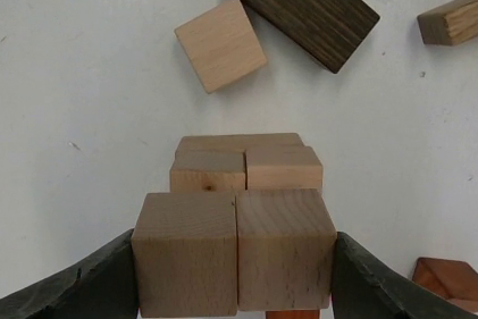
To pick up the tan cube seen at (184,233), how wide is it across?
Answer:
0.030 meters.
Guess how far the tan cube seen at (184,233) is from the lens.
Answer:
0.130 meters.
